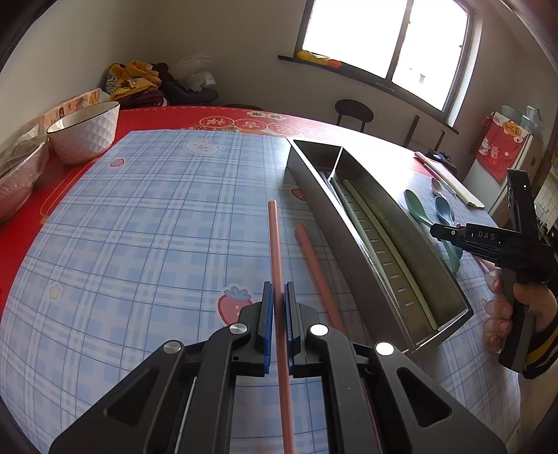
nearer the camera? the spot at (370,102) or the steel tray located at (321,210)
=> The steel tray located at (321,210)
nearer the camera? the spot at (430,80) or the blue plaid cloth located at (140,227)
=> The blue plaid cloth located at (140,227)
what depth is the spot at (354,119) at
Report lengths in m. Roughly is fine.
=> ~1.16 meters
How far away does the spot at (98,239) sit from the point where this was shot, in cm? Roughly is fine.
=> ~15 centimeters
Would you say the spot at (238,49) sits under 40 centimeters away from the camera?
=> No
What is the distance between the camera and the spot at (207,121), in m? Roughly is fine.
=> ~0.39 meters
